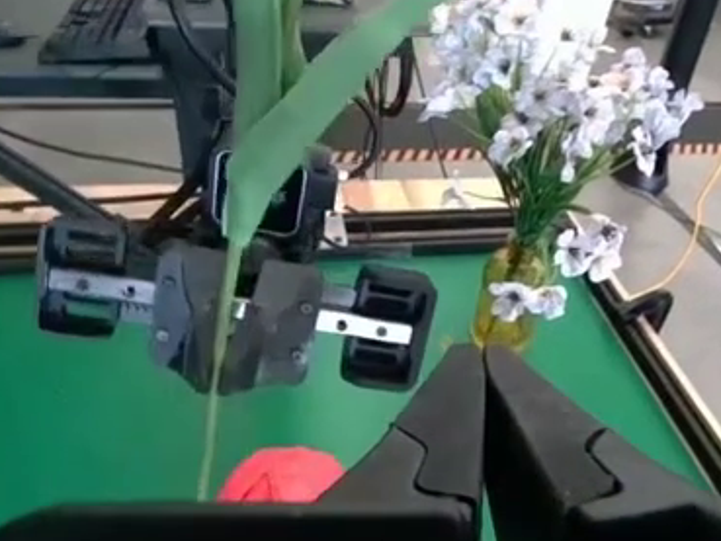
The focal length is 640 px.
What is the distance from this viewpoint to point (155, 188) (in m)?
0.863

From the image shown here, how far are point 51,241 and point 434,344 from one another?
0.433 m

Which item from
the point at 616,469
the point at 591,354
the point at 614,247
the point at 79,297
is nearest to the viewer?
the point at 616,469

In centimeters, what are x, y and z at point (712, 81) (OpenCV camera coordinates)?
(221.2, -119.3, 376.2)

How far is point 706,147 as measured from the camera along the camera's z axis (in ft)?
9.830

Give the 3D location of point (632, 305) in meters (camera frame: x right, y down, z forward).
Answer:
(0.305, 0.039, 0.682)

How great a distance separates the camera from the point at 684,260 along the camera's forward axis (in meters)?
2.246

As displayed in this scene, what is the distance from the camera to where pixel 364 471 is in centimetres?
6.5

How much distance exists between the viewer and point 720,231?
2415 mm

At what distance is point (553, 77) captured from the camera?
1.469 ft

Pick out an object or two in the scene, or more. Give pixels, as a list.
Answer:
- long leaf [270, 94]

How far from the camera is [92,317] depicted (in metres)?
0.316

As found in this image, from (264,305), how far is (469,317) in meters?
0.448

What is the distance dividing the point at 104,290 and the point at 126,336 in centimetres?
36.7

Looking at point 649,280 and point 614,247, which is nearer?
point 614,247

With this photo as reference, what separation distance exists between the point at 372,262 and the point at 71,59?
0.610 metres

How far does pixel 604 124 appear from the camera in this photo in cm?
43.4

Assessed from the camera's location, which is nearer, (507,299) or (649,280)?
(507,299)
